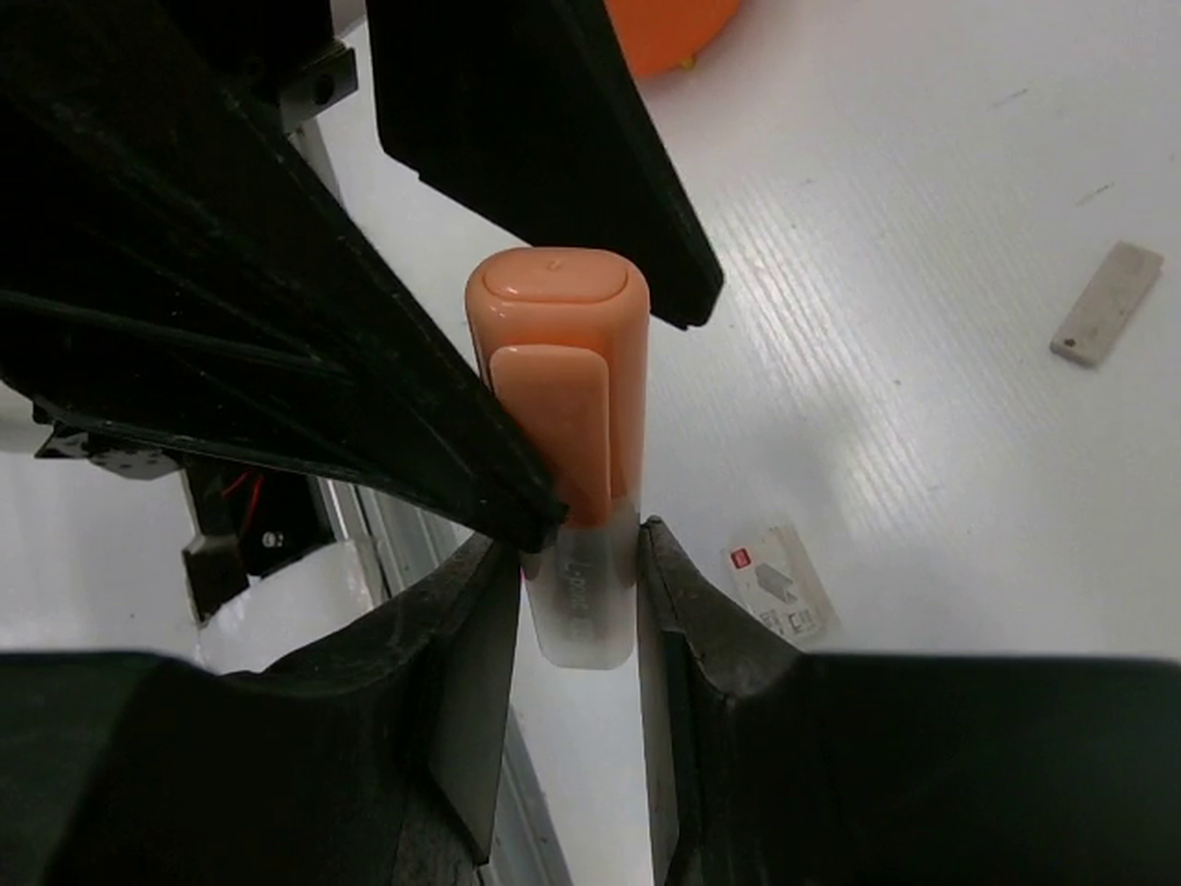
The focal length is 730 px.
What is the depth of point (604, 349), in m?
0.093
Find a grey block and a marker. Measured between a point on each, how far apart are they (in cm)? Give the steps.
Grey block: pixel (1109, 303), depth ≈ 32.1 cm
Marker: pixel (556, 397), depth ≈ 9.6 cm
Offset in the image plane ≈ 23.9 cm
Depth offset = 32.1 - 9.6 = 22.5 cm
Straight-line distance = sqrt(offset in the image plane^2 + depth offset^2) = sqrt(23.9^2 + 22.5^2) = 32.8 cm
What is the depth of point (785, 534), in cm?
36.8
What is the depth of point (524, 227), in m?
0.137
